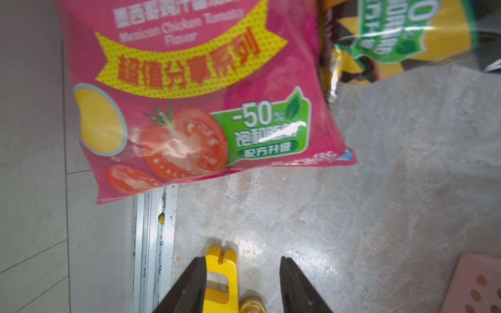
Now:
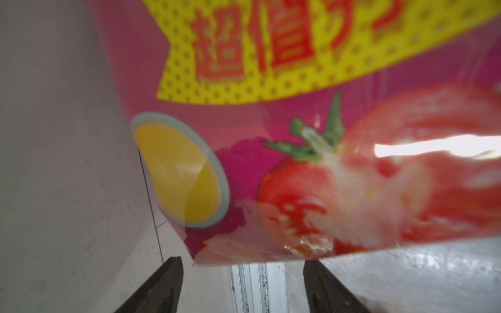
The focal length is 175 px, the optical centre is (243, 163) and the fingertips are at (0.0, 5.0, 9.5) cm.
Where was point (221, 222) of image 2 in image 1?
[120, 154]
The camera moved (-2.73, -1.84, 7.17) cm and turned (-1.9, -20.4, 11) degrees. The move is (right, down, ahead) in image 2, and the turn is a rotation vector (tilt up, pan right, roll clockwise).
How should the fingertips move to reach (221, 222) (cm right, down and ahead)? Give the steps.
Same point in image 1: (120, 154)
Lens distortion: small
With the camera's turn undone = (120, 154) rotated by (1.9, 20.4, -11) degrees = (197, 165)
Disparity in y = 165 - 222 = -57 px
Pixels from centre = 165 - 163 = 2 px
Depth = (focal length * move down - pixels from centre * move ahead) / disparity = (175 * (-1.84) - 2 * 7.17) / (-57) = (-322 - 14.34) / (-57) = -336.34 / (-57) = 5.9 cm
Right of the camera = (x - centre x) * depth / focal length = (221 - 243) * 5.9 / 175 = -0.7 cm
Down from the camera = (y - centre y) * depth / focal length = (222 - 163) * 5.9 / 175 = 2.0 cm
Offset = (right, down, depth) - fingertips = (-0.7, 2.0, 5.9) - (0.0, 5.0, 9.5) = (-0.7, -3.0, -3.6) cm
Between the fingers? no
